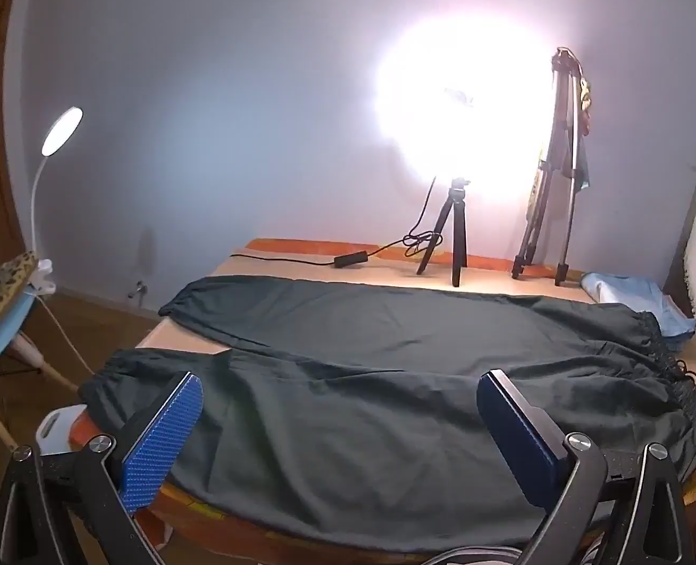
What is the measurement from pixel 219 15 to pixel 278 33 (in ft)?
0.564

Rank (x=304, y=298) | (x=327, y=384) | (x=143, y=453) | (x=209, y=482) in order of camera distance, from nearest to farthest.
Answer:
(x=143, y=453) → (x=209, y=482) → (x=327, y=384) → (x=304, y=298)

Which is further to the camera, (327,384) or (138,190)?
(138,190)

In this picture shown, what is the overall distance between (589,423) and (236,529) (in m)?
0.390

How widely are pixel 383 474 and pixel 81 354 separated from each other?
1093 millimetres

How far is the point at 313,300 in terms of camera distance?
0.530 metres

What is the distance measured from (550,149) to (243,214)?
69.5 cm

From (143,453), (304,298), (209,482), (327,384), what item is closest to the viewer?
(143,453)

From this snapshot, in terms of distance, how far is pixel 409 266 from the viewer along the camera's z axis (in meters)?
0.647

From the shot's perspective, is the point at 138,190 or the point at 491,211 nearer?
the point at 491,211

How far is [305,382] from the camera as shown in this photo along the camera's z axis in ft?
1.214

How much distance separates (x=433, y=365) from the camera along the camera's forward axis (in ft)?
1.312

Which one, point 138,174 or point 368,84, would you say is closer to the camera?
point 368,84

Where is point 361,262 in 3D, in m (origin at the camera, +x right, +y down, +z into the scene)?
(0.028, -0.040, 0.658)

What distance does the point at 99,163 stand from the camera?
763 millimetres

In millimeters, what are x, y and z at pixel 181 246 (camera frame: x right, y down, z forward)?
(-476, -101, 852)

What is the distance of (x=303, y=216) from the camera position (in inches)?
29.07

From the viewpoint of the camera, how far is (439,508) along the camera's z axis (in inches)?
8.98

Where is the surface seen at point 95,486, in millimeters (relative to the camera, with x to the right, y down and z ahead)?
(-56, 46, 46)

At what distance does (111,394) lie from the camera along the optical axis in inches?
12.52

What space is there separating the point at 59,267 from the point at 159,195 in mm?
805

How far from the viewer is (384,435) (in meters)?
0.305

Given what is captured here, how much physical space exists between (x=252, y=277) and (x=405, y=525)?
489 mm
